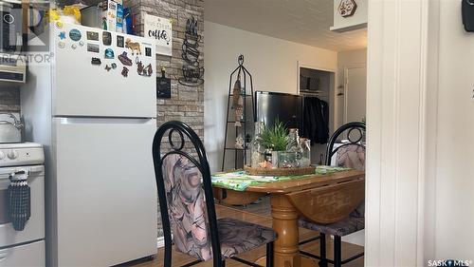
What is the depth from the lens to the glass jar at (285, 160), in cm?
197.6
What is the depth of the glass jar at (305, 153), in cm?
211.1
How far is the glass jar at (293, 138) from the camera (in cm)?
207.8
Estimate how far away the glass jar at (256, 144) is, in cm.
202.9
